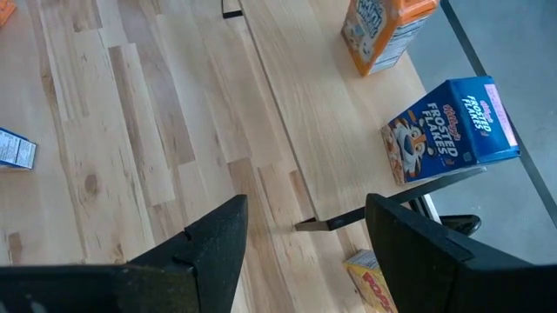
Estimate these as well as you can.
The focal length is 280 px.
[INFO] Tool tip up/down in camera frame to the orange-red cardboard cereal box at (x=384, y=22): Up.
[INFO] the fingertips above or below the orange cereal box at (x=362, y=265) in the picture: Above.
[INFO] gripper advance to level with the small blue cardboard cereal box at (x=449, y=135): 136mm.
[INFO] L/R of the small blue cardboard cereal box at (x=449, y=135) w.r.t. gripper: Right.
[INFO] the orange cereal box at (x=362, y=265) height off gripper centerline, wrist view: Down by 216mm.
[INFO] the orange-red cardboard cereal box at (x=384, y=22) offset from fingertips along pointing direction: 218mm.
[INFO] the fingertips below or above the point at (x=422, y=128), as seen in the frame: Below.
